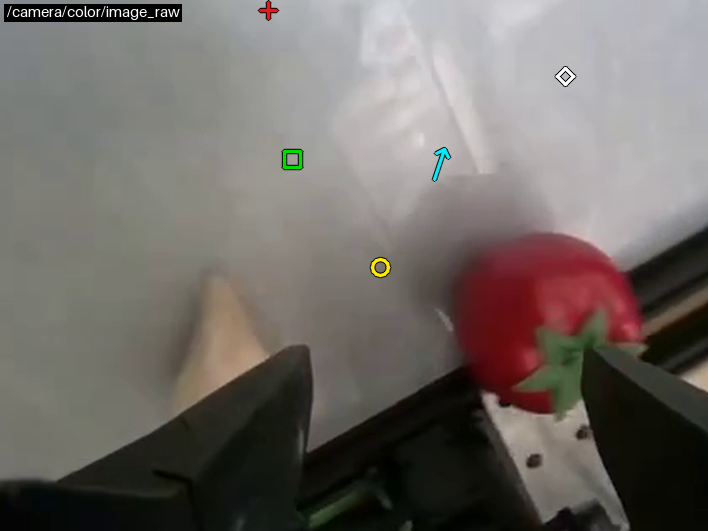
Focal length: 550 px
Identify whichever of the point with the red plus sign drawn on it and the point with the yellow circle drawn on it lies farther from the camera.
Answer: The point with the yellow circle drawn on it.
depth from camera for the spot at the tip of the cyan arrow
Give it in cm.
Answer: 21 centimetres.
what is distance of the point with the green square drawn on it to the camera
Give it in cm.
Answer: 20 centimetres.
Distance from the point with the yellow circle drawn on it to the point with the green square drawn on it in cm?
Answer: 6 centimetres.
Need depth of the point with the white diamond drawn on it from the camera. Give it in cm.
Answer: 21 centimetres.
